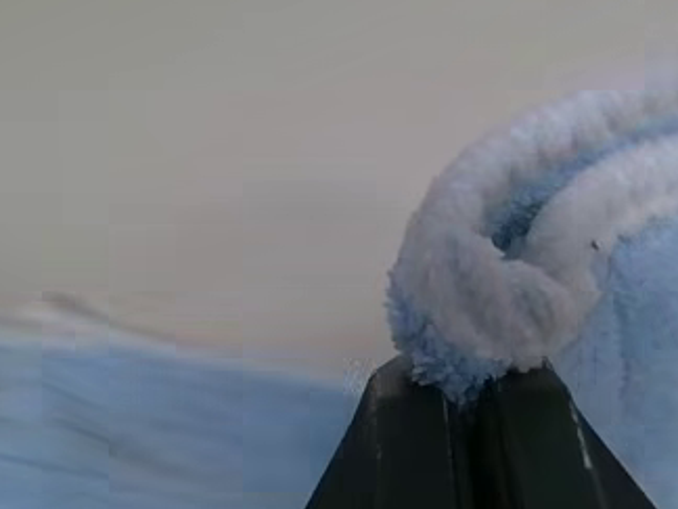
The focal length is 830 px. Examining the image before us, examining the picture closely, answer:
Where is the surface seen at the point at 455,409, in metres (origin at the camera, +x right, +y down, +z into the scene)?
(0.011, 0.014, 0.074)

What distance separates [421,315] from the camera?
0.076 meters

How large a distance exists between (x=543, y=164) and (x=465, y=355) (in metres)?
0.025

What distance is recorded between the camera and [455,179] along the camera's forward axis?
3.39 inches

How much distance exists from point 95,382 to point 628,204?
159 mm

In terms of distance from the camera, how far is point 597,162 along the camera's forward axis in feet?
0.290

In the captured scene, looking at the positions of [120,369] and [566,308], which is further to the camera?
[120,369]

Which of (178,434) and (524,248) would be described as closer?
(524,248)

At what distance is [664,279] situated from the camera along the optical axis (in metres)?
0.089

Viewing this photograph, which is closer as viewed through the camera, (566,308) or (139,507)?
(566,308)

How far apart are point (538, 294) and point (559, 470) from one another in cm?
1.7

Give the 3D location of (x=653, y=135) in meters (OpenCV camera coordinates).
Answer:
(0.035, -0.013, 0.092)

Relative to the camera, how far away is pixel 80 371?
0.214 meters

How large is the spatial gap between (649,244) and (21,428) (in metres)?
0.167

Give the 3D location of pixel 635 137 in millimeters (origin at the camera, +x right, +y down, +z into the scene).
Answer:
(32, -13, 90)

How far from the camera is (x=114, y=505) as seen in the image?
0.602 ft

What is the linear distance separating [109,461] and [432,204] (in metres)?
0.135

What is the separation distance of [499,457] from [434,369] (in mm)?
11

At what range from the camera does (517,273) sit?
0.249ft

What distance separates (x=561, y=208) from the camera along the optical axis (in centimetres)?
8.6

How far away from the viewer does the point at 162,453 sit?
7.52 inches
